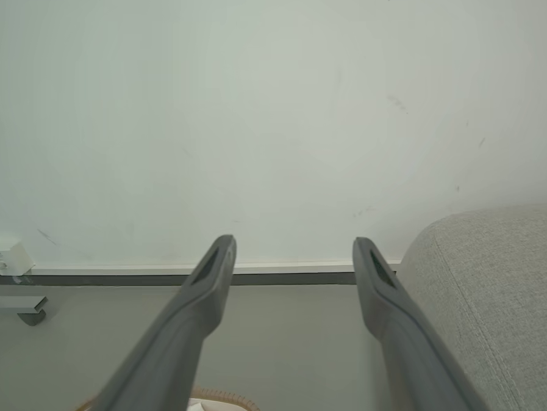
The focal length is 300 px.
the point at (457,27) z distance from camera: 45.9 cm
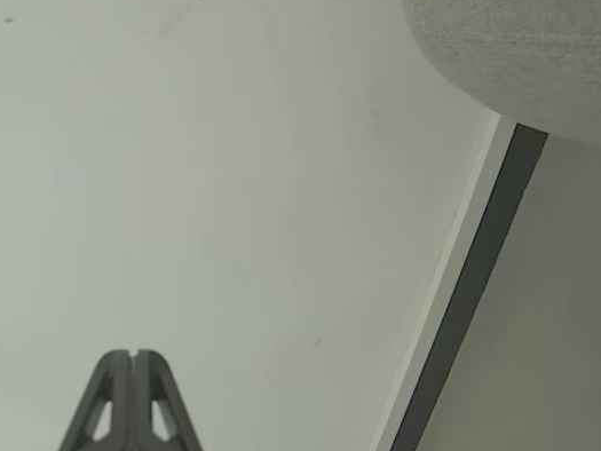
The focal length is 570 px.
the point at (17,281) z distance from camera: 60.5 cm
